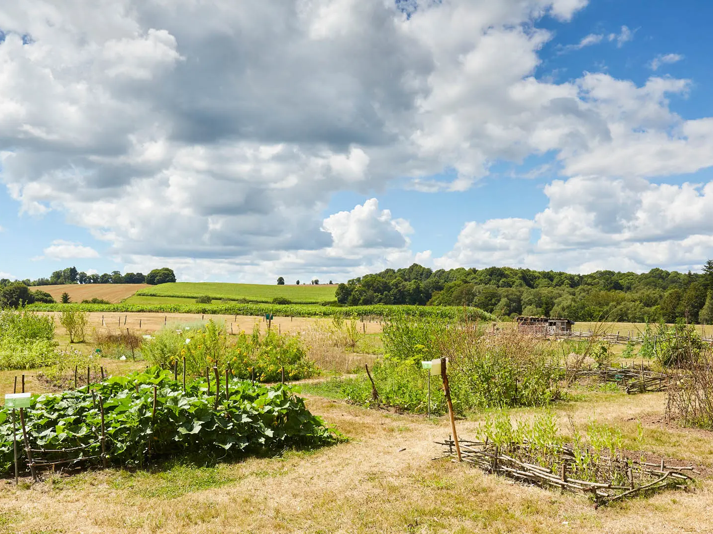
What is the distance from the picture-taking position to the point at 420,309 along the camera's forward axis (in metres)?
34.5

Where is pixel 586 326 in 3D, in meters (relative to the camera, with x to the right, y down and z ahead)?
(18.06, 4.68, 41.85)

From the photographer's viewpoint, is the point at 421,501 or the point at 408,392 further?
the point at 408,392

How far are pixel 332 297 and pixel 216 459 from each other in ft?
200

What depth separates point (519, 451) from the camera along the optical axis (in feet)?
21.6

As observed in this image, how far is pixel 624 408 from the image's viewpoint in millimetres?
10690

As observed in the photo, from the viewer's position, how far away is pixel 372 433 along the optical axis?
8.60 metres

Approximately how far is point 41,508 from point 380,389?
702cm

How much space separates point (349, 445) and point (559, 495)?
319 centimetres

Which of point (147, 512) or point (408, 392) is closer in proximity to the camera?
point (147, 512)

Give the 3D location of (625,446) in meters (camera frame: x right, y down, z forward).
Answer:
(3.79, 2.55, 7.56)

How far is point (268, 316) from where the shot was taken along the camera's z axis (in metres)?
19.3

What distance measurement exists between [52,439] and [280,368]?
812 cm

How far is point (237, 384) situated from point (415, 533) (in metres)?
4.04

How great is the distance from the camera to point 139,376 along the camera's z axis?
25.2ft

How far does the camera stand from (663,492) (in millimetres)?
5697

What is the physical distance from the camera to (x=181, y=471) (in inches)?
252

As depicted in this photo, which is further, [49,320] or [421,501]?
[49,320]

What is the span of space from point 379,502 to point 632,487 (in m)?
2.69

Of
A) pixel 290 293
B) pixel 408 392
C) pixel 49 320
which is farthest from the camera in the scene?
pixel 290 293

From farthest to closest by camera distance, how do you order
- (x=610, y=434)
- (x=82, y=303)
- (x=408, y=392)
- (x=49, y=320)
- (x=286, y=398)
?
(x=82, y=303)
(x=49, y=320)
(x=408, y=392)
(x=286, y=398)
(x=610, y=434)

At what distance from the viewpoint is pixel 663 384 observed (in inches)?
525

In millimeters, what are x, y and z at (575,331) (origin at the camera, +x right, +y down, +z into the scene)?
(14898, 4441, 36383)
